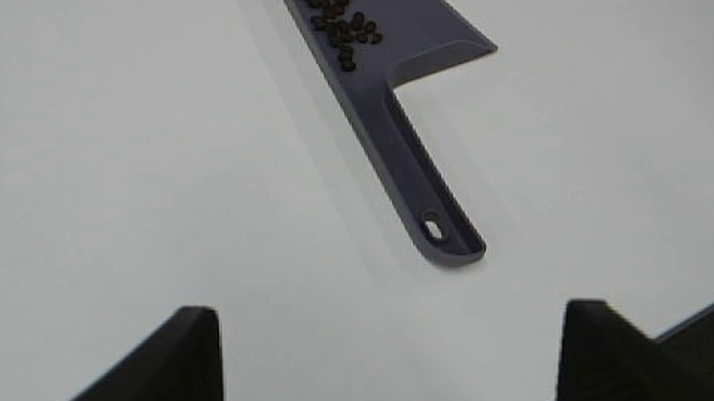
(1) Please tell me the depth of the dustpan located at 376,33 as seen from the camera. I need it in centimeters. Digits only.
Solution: 42.5
